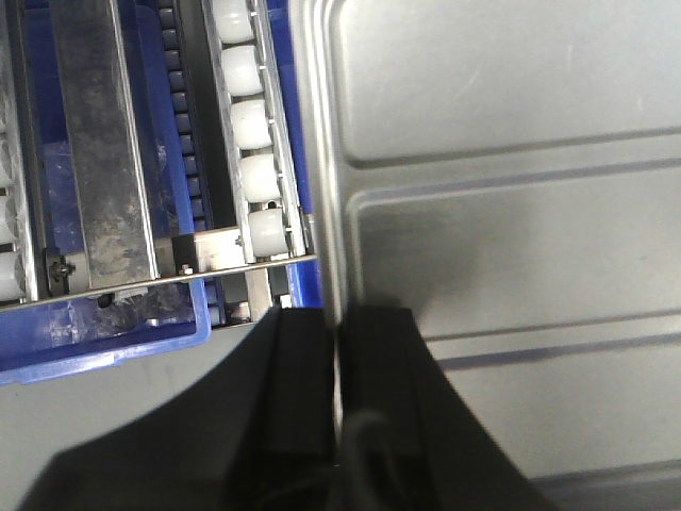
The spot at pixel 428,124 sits 0.12 metres from the camera.
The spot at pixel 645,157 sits 0.13 metres from the camera.
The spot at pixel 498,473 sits 0.06 metres from the camera.
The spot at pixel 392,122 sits 0.12 metres from the camera.
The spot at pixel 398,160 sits 0.12 metres from the camera.
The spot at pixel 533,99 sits 0.12 metres from the camera.
